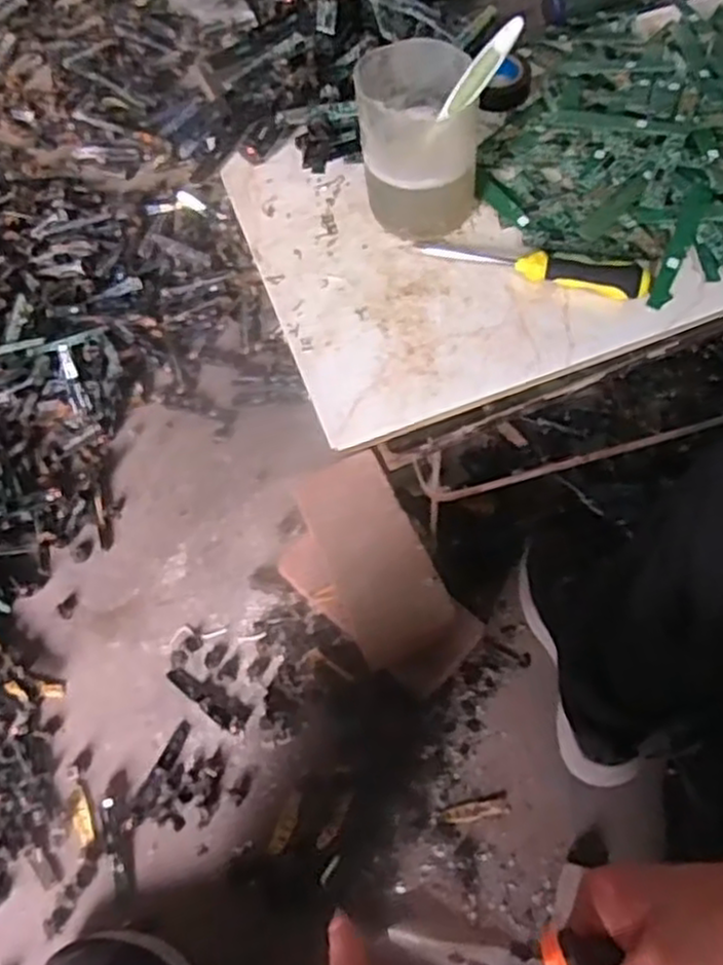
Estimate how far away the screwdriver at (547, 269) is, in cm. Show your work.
Edges: (420, 252), (650, 285)
Real size across the line of sight ≈ 15.7 cm
Apparent size = √((650 − 420)² + (285 − 252)²) = 232 px
Focal length ≈ 760 px
Distance = focal length × real size ÷ apparent size = 760 × 15.7 ÷ 232 = 51.4 cm
